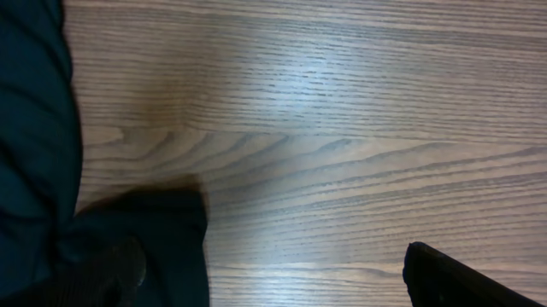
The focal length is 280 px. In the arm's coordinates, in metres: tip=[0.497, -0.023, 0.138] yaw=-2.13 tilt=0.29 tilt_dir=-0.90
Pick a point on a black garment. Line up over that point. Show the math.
Black garment: pixel (48, 240)
Where the gripper would land: (256, 162)
Error right in the picture ≈ -0.161 m
Error up in the picture ≈ -0.054 m
Picture right, in the arm's axes = (cos(yaw), sin(yaw)) = (cos(-2.13), sin(-2.13)) = (-0.531, -0.848)
Picture up, in the arm's axes = (-sin(yaw), cos(yaw)) = (0.848, -0.531)
Move = error right · picture right + error up · picture up = -0.161 · (-0.531, -0.848) + (-0.054) · (0.848, -0.531) = (0.040, 0.165) m
Target = tip + move = (0.497, -0.023) + (0.040, 0.165) = (0.537, 0.142) m
Length of the move = √(0.040² + 0.165²) = 0.170 m
Lined up before the move (within 0.02 m)? 0.170 ≥ 0.02, so no
